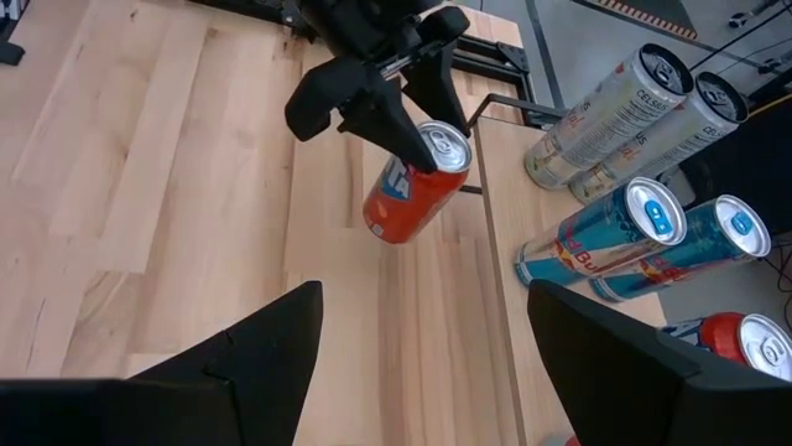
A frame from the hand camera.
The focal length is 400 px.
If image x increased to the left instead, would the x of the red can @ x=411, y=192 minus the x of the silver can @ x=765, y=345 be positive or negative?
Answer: positive
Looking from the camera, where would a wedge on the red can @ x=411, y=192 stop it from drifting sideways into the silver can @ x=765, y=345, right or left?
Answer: right
